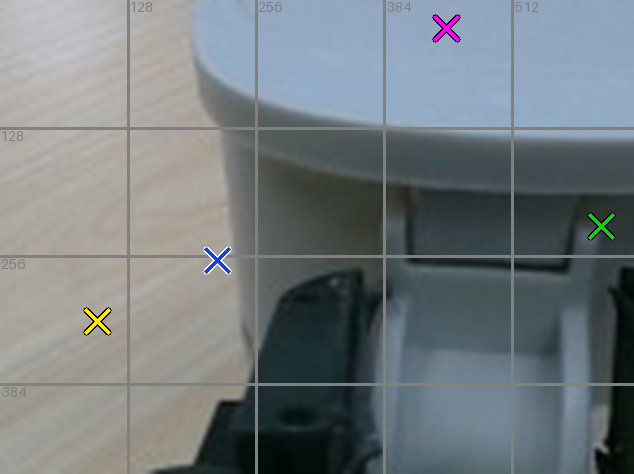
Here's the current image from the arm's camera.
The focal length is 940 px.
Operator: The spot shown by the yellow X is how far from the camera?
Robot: 0.246 m.
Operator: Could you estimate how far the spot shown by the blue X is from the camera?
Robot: 0.265 m.
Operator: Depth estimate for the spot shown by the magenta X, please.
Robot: 0.098 m.
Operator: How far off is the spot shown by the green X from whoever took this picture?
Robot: 0.092 m.
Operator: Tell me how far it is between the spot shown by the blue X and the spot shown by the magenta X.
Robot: 0.174 m.
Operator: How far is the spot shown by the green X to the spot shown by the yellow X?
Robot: 0.177 m.
